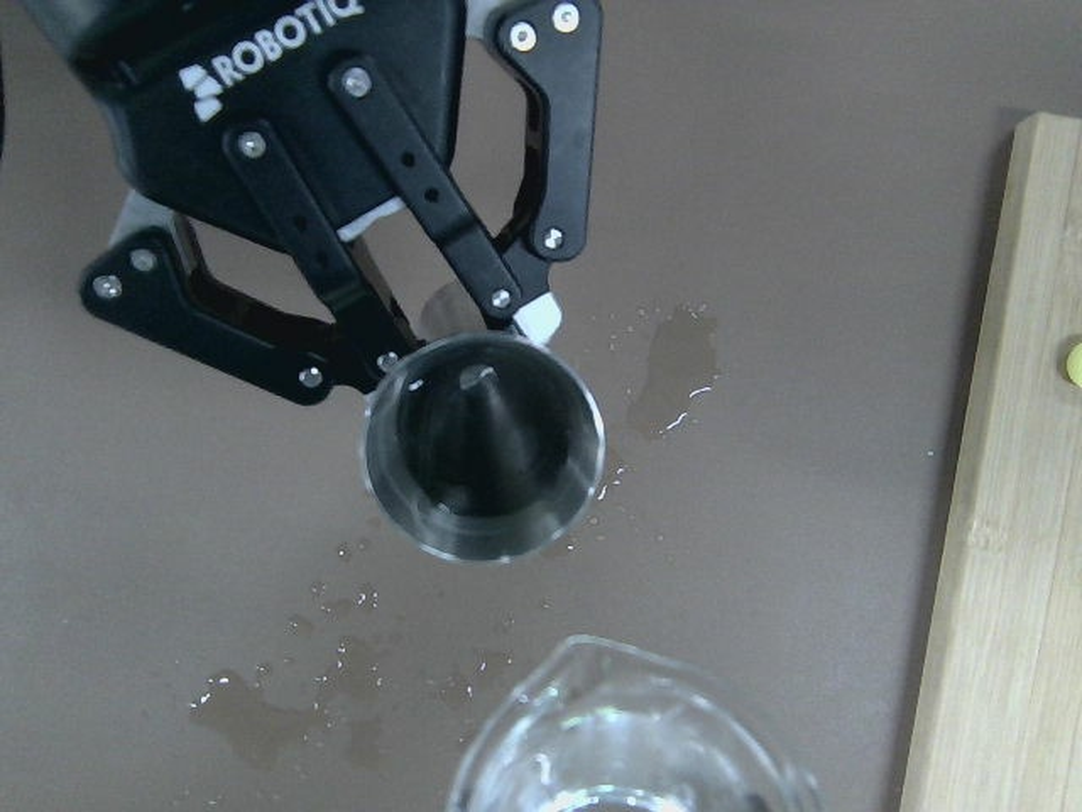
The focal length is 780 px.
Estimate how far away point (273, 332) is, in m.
0.19
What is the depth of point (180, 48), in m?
0.16
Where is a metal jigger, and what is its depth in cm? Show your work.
Pixel: (482, 452)
Opposite edges: (362, 446), (602, 446)
Apparent size = 602 - 362 = 240 px
True size ≈ 4.8 cm
Depth = focal length * true size / apparent size = 780 * 4.8 / 240 = 15.6 cm
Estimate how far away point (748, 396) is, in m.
0.36
